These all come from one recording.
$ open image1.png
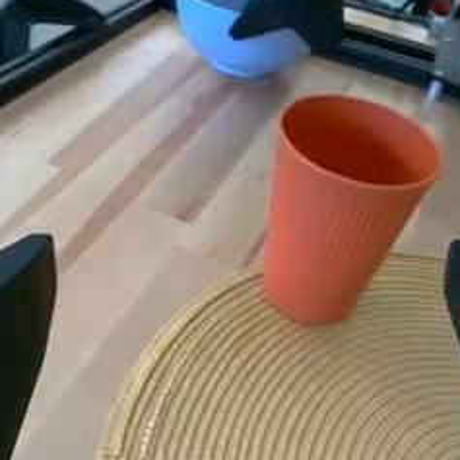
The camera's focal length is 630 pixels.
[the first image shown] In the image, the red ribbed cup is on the right.
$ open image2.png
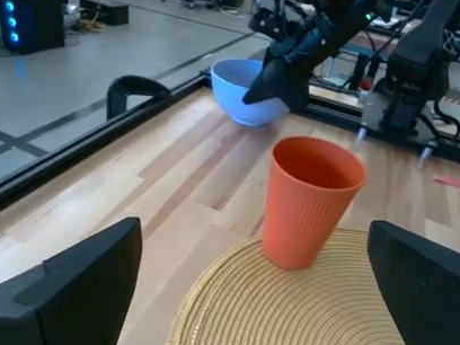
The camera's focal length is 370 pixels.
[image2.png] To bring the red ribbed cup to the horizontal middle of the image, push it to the left.
